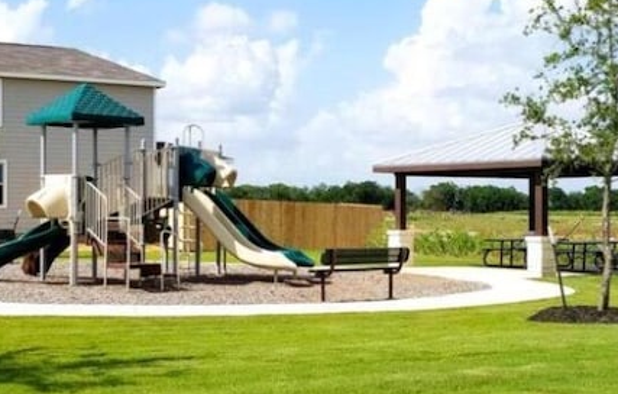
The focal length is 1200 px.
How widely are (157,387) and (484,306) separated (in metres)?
8.56

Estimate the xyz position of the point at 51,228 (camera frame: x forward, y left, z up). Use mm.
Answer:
(21692, 4613, -558)

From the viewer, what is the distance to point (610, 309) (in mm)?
15934

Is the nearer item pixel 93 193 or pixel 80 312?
pixel 80 312

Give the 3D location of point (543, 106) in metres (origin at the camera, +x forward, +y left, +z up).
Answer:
(15.80, -3.09, 1.19)

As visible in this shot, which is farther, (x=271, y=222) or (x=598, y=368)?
(x=271, y=222)

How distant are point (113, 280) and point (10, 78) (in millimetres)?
15556

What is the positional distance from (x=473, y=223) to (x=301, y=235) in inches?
769

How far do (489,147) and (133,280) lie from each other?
10.9m

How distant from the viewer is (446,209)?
70.9 m

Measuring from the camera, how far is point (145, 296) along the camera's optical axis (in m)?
18.8

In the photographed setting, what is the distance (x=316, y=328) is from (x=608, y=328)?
354 centimetres

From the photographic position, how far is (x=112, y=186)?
21.5 meters

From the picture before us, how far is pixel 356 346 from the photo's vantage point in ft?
40.8

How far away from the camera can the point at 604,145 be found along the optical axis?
1552 centimetres

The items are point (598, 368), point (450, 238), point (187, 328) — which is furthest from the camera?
point (450, 238)

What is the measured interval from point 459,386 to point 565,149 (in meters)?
6.56

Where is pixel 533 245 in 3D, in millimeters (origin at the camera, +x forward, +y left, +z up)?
(25809, -4833, -1045)

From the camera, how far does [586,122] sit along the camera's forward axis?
1573 cm

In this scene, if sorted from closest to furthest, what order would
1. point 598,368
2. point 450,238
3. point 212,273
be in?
point 598,368, point 212,273, point 450,238

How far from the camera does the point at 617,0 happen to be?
50.9 feet

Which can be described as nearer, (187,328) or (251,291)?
(187,328)

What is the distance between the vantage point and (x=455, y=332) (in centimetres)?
1392
